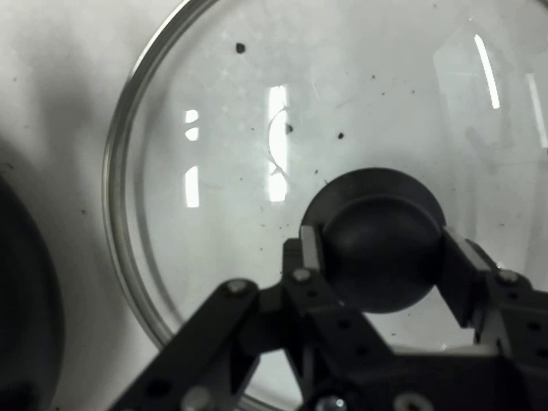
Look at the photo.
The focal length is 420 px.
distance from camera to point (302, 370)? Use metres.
0.115
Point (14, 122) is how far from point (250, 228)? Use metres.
0.141
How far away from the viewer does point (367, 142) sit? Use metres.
0.206
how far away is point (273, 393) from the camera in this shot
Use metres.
0.243
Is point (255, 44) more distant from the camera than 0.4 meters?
No.
